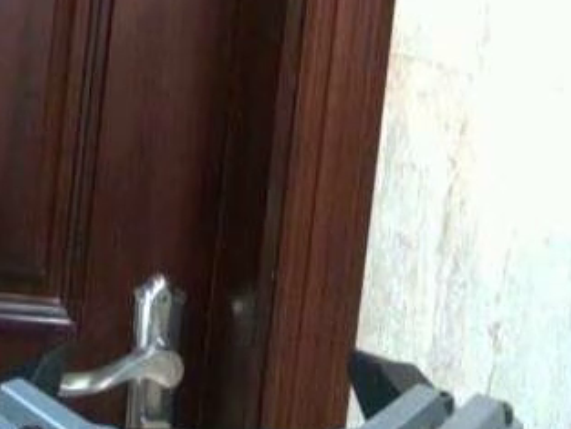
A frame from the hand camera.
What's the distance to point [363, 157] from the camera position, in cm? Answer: around 45 centimeters
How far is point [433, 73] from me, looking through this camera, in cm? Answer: around 49 centimeters
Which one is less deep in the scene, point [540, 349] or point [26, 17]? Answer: point [26, 17]
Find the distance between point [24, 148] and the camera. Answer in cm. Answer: around 45 centimeters
